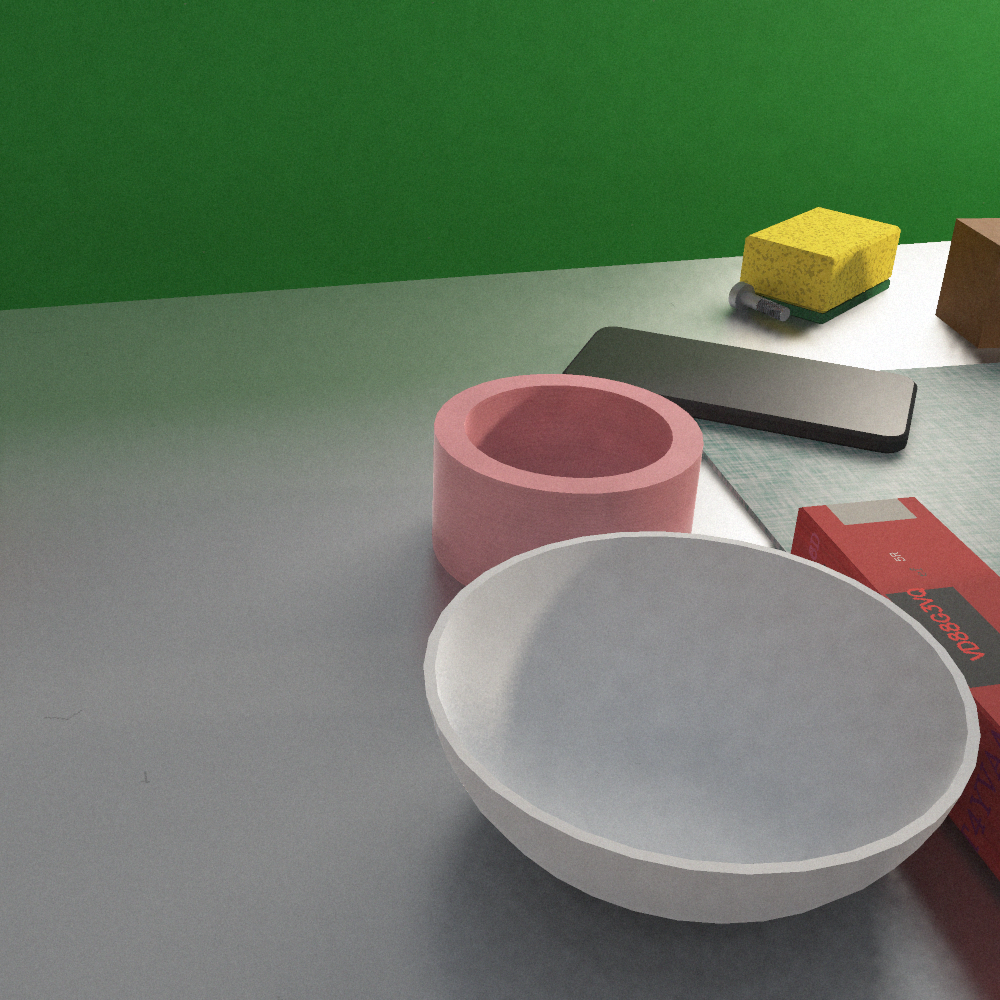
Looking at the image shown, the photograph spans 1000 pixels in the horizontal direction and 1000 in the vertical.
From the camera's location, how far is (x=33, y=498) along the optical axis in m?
0.498

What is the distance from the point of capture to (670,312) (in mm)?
705

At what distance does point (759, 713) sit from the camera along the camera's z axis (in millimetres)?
385

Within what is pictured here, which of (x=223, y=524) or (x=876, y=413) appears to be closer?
(x=223, y=524)

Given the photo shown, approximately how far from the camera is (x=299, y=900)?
325 mm

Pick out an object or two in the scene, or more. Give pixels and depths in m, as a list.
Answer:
- bowl [698, 722]: 0.387 m
- phone [758, 387]: 0.593 m

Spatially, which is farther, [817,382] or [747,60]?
[747,60]

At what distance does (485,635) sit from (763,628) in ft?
0.291

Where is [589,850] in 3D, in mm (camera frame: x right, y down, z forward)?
(20, 77, 281)

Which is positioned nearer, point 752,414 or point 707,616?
point 707,616

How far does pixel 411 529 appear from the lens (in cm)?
48.9

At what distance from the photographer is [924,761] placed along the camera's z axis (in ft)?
1.106

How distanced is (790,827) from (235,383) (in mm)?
354

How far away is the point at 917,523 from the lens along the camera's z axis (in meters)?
0.424

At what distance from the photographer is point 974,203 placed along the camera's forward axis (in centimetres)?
99.2

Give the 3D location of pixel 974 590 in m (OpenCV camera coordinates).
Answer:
(0.145, 0.028, 0.389)

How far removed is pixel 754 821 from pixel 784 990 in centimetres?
5.3

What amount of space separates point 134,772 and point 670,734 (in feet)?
0.516
